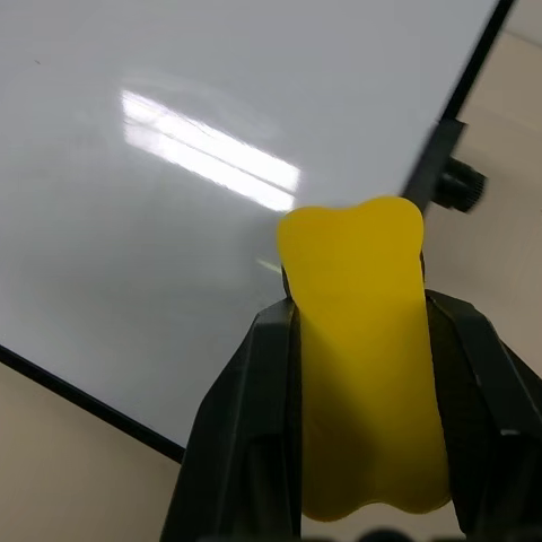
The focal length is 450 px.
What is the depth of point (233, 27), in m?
0.11
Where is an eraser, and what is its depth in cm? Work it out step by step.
Location: (360, 360)
Endpoints: (348, 208), (376, 503)
Apparent span = √((376 - 348)² + (503 - 208)²) = 296 px
Real span ≈ 5.9 cm
Distance = focal length × real span / apparent span = 450 × 5.9 / 296 = 9.0 cm
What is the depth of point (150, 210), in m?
0.11
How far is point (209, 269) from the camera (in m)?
0.11
